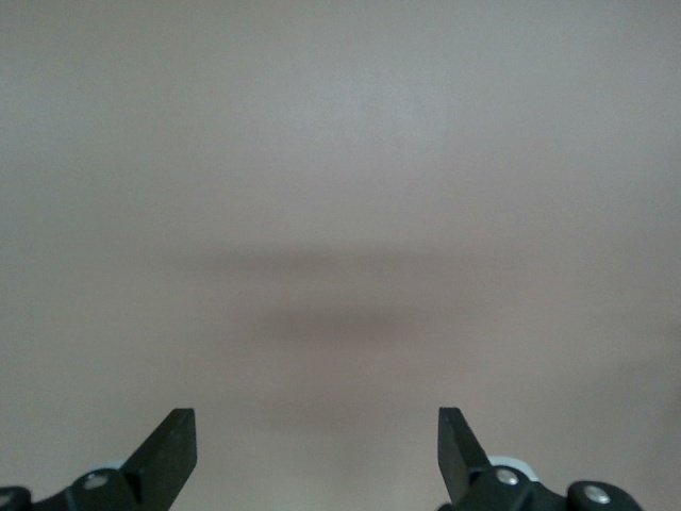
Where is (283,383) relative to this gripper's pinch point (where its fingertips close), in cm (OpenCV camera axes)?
(-7.8, 11.8, 43.7)

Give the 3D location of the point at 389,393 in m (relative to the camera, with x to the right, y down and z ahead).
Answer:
(0.068, 0.195, 0.603)

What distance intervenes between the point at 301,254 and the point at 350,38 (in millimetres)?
277

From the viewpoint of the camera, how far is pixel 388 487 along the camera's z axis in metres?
0.636

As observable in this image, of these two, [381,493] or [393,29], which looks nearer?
[393,29]

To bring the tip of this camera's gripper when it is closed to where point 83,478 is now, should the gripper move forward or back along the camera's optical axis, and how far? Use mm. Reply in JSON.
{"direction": "back", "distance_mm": 60}

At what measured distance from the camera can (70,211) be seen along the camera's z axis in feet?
1.791

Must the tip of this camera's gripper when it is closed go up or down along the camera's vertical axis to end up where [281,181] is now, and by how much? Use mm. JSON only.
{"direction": "up", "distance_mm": 165}

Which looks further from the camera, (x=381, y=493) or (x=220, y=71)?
(x=381, y=493)

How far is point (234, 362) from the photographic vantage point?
0.594 m

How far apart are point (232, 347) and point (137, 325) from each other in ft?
0.449

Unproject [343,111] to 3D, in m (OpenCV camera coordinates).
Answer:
(-0.001, -0.187, 0.518)

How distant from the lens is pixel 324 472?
0.631m

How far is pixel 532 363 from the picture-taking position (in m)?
0.590

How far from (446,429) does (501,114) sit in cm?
47.8

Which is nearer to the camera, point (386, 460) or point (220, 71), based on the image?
point (220, 71)

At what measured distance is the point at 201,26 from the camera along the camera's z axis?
497mm

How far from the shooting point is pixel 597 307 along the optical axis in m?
0.570

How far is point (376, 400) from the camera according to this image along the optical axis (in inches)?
23.85

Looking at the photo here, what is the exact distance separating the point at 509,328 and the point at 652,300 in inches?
7.84

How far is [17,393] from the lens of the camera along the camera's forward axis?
1.982ft

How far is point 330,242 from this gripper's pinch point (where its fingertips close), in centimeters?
40.2

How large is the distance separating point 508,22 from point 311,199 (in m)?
0.321

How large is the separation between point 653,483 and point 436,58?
2.303 ft

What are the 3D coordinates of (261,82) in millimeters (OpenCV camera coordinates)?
(-103, -221, 510)
